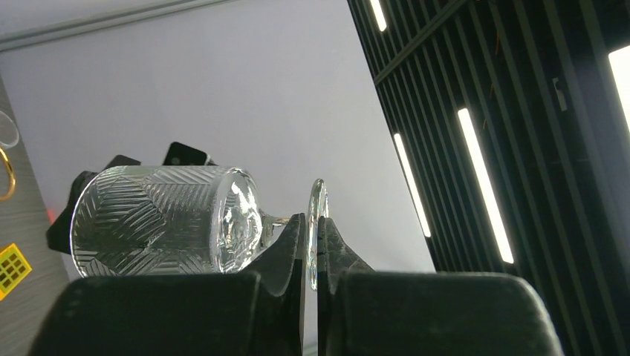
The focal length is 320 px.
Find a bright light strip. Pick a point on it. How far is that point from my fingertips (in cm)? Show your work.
Where the fingertips would meet: pixel (308, 218), depth: about 14.9 cm
Bright light strip: pixel (464, 115), depth: about 209.6 cm
Ahead = object depth - fingertip depth = 209.6 - 14.9 = 194.7 cm
Right of the fingertips: about 98.5 cm
Down from the fingertips: about -43.5 cm
Straight-line distance = sqrt(ahead^2 + right^2 + down^2) = sqrt(194.7^2 + 98.5^2 + (-43.5)^2) = 222.5 cm
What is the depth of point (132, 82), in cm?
84.6
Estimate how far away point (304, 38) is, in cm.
92.3
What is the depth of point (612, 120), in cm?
142.7
